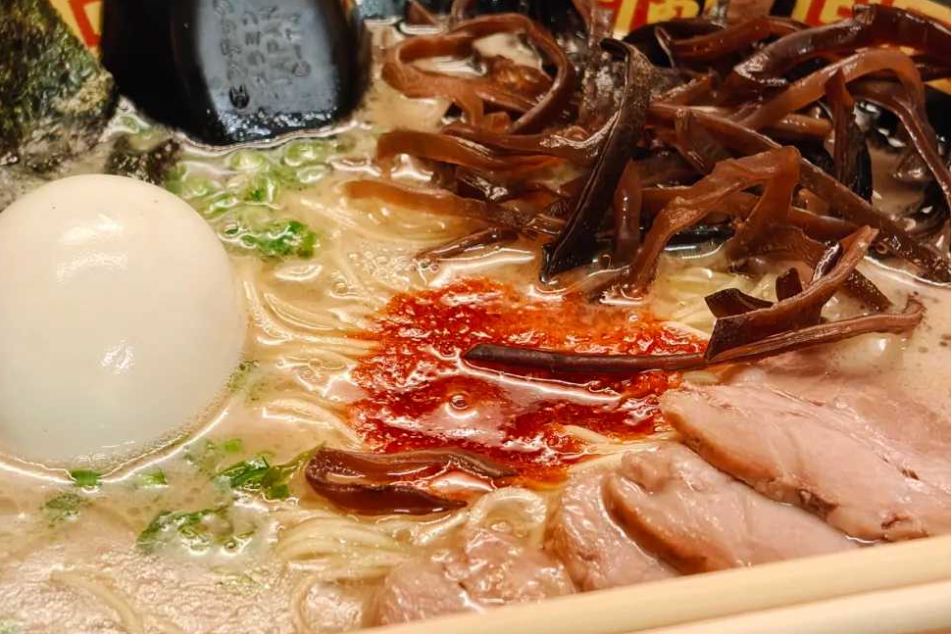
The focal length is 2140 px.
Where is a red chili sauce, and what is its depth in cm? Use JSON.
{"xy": [504, 405], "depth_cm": 34.7}
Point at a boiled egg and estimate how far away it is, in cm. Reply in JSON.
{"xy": [91, 324], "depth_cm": 33.4}
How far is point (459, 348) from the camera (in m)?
0.359
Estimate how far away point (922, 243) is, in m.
0.381
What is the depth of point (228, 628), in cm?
31.1
